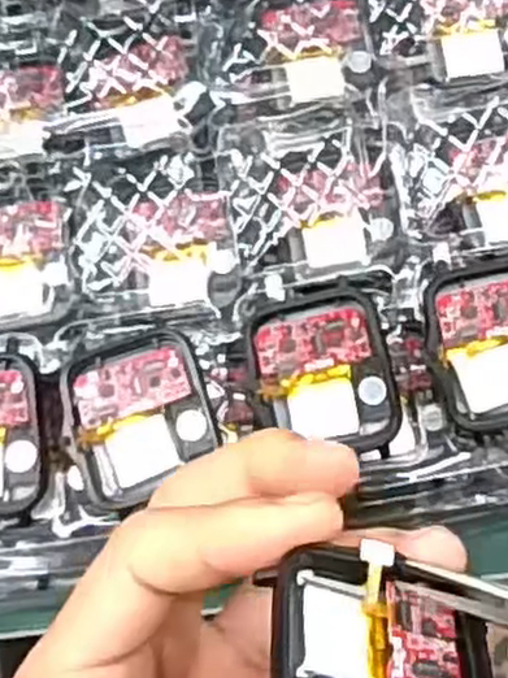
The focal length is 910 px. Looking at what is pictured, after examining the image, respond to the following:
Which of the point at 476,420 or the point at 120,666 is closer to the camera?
the point at 120,666

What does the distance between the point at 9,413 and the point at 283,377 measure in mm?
76

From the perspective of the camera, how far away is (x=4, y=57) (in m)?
0.278

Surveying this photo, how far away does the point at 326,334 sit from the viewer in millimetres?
246

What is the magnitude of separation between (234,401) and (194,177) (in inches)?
2.62

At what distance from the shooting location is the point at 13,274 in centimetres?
27.4

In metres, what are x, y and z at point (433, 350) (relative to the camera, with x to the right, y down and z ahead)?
(0.048, 0.003, 0.241)

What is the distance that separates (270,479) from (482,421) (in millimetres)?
68

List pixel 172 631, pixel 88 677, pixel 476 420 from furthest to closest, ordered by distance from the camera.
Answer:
1. pixel 476 420
2. pixel 172 631
3. pixel 88 677

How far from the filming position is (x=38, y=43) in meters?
0.278

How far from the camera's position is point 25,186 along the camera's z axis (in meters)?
0.275

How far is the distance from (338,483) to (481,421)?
5.9 cm

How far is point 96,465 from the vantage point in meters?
0.250

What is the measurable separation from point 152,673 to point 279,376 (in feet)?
0.259

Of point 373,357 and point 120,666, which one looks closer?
point 120,666

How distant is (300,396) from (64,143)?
0.346 feet

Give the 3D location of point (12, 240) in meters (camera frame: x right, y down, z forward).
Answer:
(-0.071, -0.030, 0.274)

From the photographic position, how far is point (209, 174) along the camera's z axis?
10.47 inches

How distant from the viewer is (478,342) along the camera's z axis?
0.794ft

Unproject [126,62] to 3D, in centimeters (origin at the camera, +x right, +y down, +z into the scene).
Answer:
(-3.8, -8.4, 27.2)

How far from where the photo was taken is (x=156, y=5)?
0.900 feet

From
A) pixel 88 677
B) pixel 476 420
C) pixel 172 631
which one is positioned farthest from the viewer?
pixel 476 420

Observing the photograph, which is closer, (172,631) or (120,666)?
(120,666)
